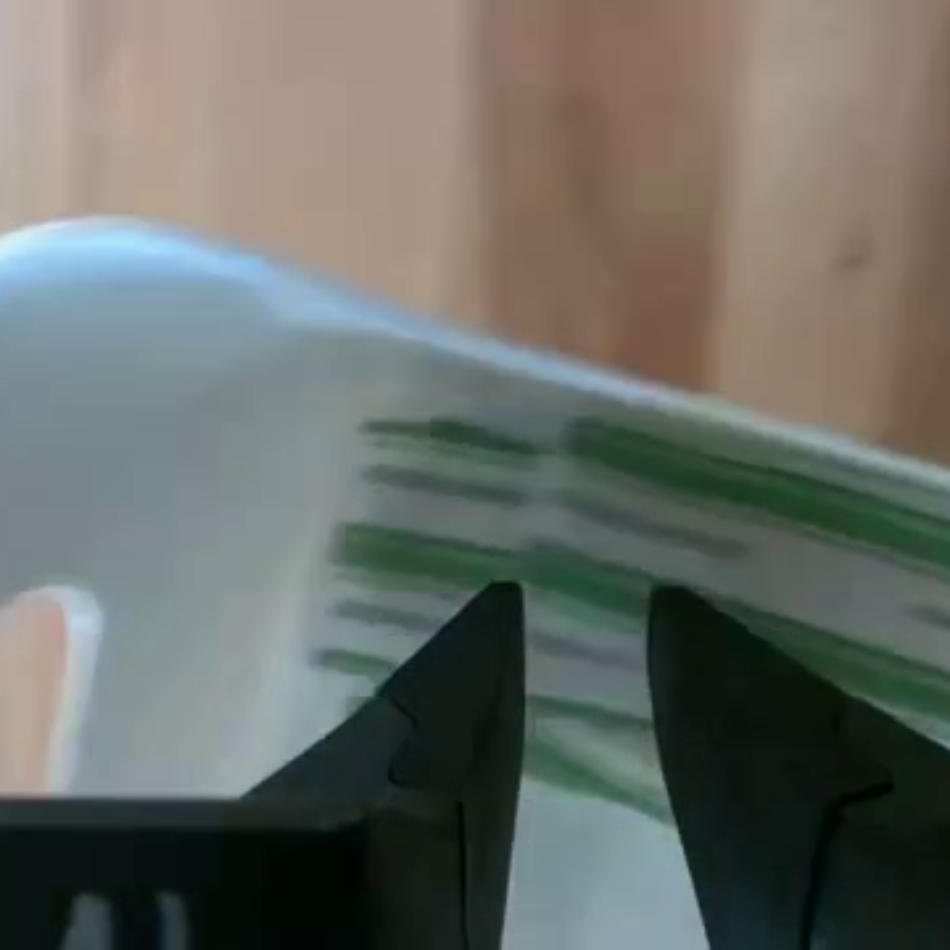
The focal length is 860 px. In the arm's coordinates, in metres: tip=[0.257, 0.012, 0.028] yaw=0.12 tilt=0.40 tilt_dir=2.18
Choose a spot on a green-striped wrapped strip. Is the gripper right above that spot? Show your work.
Green-striped wrapped strip: at (727, 539)
Spot straight below the gripper: (611, 614)
Gap right in the image ≈ 0.016 m
Gap up in the image ≈ 0.011 m
Image right, in the arm's axes = (cos(yaw), sin(yaw)) = (cos(0.12), sin(0.12)) = (0.993, 0.120)
Image up, in the arm's axes = (-sin(yaw), cos(yaw)) = (-0.120, 0.993)
Move = gap right * image right + gap up * image up = 0.016 * (0.993, 0.120) + 0.011 * (-0.120, 0.993) = (0.015, 0.013) m
New position = tip + move = (0.257, 0.012) + (0.015, 0.013) = (0.272, 0.025) m
Length of the move = sqrt(0.015^2 + 0.013^2) = 0.01985 m
Lined up (within 0.02 m)? 0.01985 < 0.02, so yes
